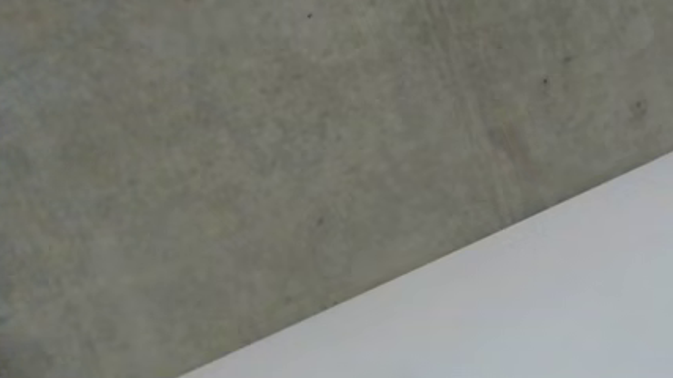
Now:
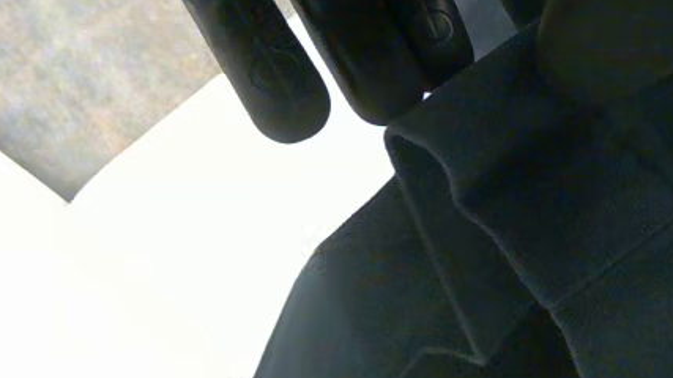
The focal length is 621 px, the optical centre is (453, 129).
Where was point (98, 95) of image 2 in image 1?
[116, 341]
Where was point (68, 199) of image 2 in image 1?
out of view
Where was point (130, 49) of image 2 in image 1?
[166, 303]
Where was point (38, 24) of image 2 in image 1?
[89, 262]
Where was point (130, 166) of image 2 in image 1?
out of view
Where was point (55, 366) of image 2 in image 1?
out of view
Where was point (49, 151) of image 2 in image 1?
out of view
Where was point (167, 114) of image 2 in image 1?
[177, 374]
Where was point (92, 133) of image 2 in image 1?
out of view
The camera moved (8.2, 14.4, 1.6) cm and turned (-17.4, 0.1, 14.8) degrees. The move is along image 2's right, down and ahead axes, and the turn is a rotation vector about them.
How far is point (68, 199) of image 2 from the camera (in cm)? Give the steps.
Match in image 1: out of view, so can't triangulate
Depth by eye ≈ 71.3 cm
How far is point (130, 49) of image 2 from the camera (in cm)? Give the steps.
Match in image 1: (166, 303)
Lens distortion: small
With the camera's turn undone = (166, 303) rotated by (17.4, -0.1, -14.8) degrees = (207, 176)
Parallax in y = 176 − 49 = 127 px
Pixels from centre = 176 − 129 = 47 px
Depth = (focal length × move down − pixels from centre × move ahead) / parallax = (621 × 14.4 − 47 × 1.6) / 127 = (8942.4 − 75.2) / 127 = 8867.2 / 127 = 69.8 cm
